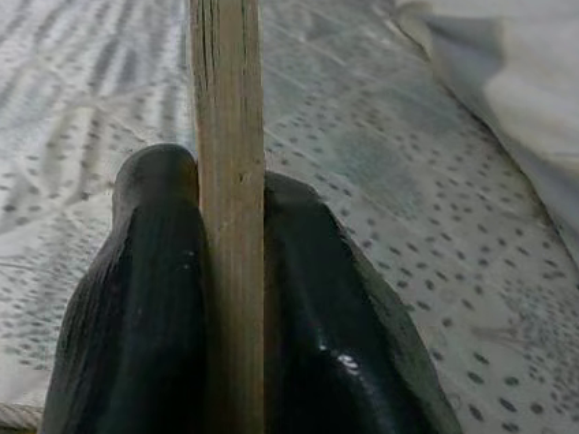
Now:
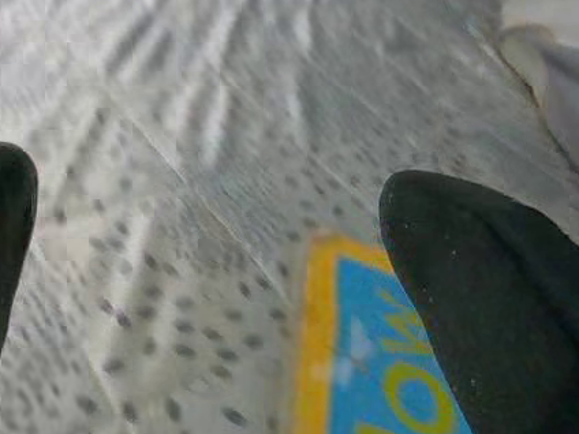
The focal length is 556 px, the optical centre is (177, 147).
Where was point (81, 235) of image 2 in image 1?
[103, 205]
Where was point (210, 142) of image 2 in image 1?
[182, 128]
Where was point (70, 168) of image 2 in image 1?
[83, 162]
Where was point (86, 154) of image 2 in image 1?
[92, 151]
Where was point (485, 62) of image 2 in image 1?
[388, 35]
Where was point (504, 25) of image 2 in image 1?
[397, 3]
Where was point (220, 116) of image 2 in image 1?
[185, 109]
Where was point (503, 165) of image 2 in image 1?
[406, 112]
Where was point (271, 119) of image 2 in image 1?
hidden
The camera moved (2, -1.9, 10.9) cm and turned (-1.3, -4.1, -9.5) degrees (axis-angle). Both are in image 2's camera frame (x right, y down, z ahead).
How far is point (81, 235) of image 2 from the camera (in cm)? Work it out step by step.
Same point in image 1: (103, 205)
Lens distortion: small
Corrected for the turn = (103, 205) rotated by (1.3, 4.1, 9.5) degrees = (136, 182)
Disparity in x = 136 − 81 = 55 px
Pixels from centre = 136 − 177 = -41 px
Depth = (focal length × move right − pixels from centre × move ahead) ÷ disparity = (556 × 2 − (-41) × 10.9) ÷ 55 = (1112 − (-446.9)) ÷ 55 = 1558.9 ÷ 55 = 28.3 cm
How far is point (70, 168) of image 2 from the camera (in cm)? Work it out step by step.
Same point in image 1: (83, 162)
Lens distortion: small
Corrected for the turn = (83, 162) rotated by (1.3, 4.1, 9.5) degrees = (123, 137)
Disparity in x = 123 − 70 = 53 px
Pixels from centre = 123 − 177 = -54 px
Depth = (focal length × move right − pixels from centre × move ahead) ÷ disparity = (556 × 2 − (-54) × 10.9) ÷ 53 = (1112 − (-588.6)) ÷ 53 = 1700.6 ÷ 53 = 32.1 cm
